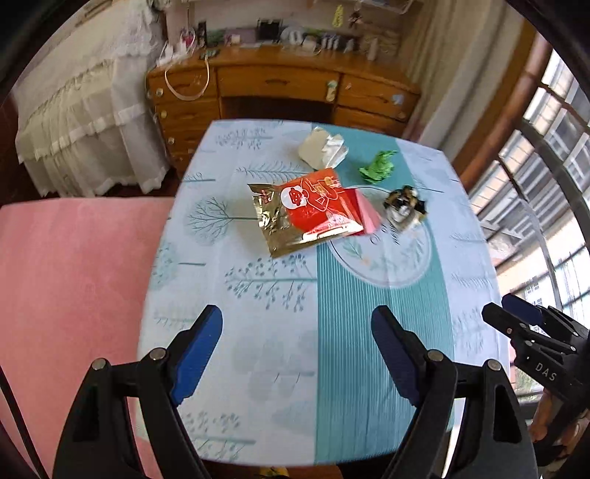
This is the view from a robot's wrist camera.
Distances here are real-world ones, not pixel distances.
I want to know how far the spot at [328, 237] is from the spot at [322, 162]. 15.3 centimetres.
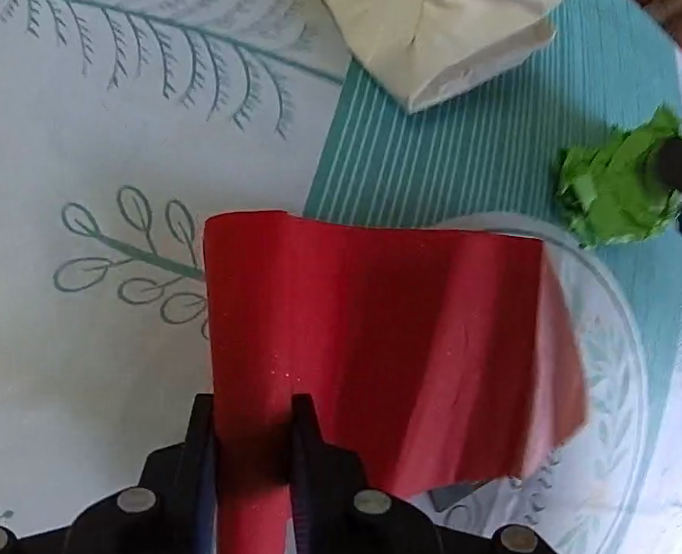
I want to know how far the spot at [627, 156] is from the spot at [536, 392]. 10.0 centimetres.
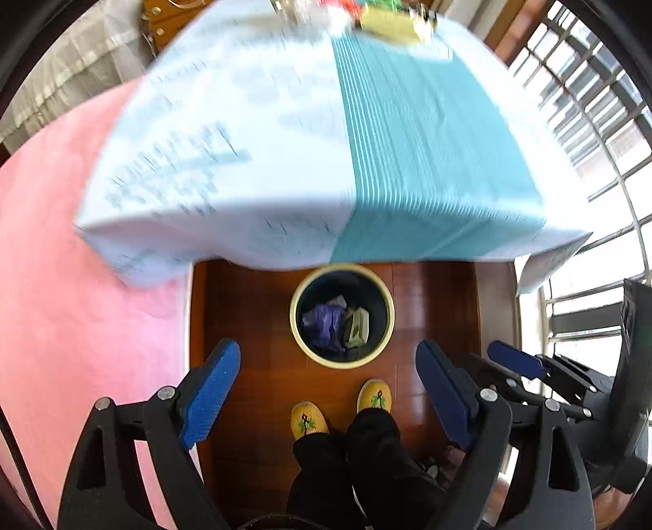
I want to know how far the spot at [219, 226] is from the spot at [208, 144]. 6.8 centimetres.
